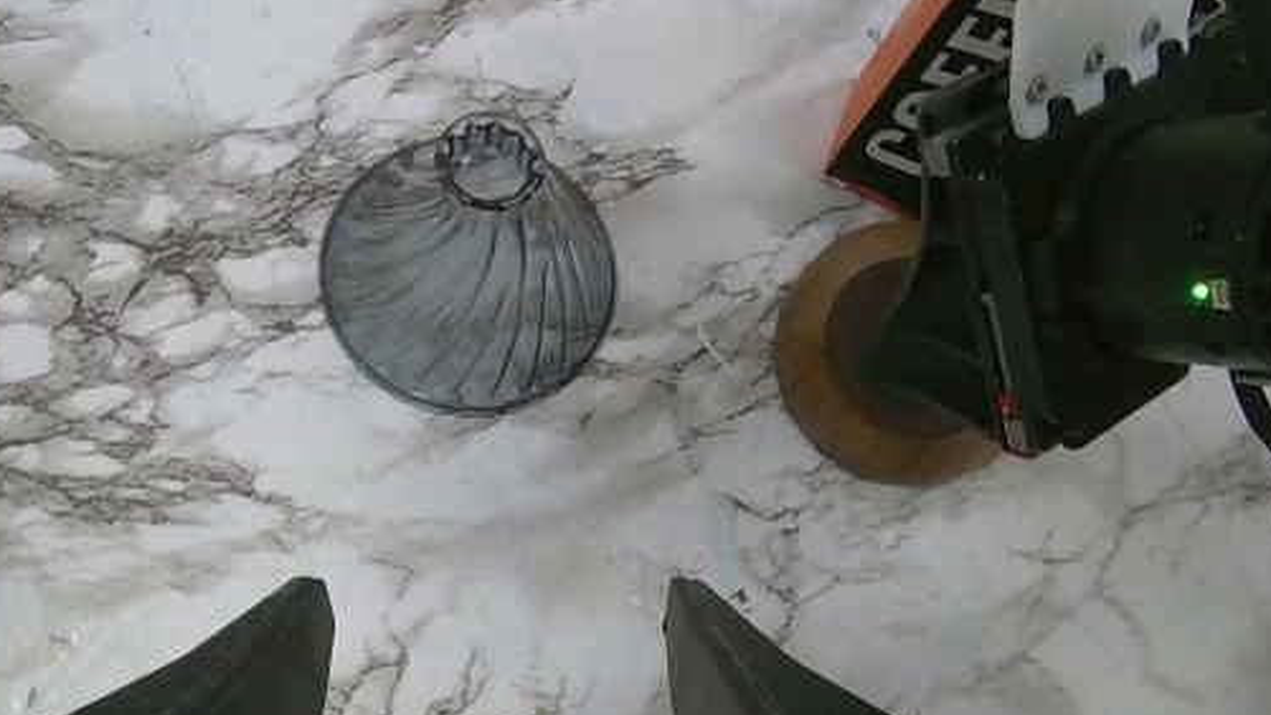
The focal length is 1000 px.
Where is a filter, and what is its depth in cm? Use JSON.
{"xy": [465, 254], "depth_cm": 36.9}
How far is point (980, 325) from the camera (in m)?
0.26
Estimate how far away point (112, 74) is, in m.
0.37
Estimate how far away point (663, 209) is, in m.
0.39
